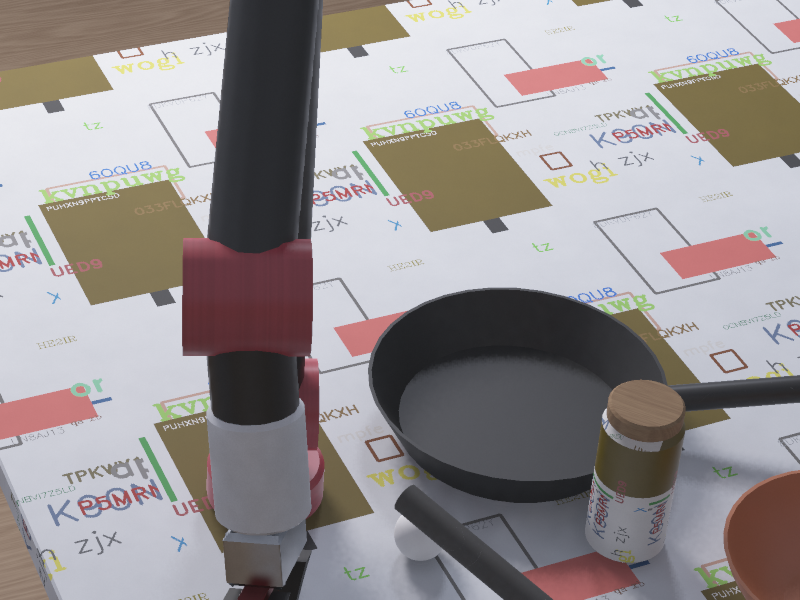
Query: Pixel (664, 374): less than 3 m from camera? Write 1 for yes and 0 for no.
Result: 1
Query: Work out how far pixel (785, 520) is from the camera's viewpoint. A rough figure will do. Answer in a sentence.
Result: Pixel (785, 520) has a depth from the camera of 1.6 m.
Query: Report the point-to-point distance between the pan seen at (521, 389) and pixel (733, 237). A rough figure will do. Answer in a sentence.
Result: The segment joining the pan seen at (521, 389) and pixel (733, 237) has a length of 0.3 m.
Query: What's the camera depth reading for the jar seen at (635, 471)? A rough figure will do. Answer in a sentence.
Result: From the viewpoint of this photo, the jar seen at (635, 471) is 1.6 m away.
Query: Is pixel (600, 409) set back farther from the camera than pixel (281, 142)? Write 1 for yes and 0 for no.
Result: 1
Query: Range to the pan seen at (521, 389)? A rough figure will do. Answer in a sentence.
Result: Looking through the camera, the pan seen at (521, 389) is about 1.8 m away.
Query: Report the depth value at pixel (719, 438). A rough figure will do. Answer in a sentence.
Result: From the viewpoint of this photo, pixel (719, 438) is 1.7 m away.
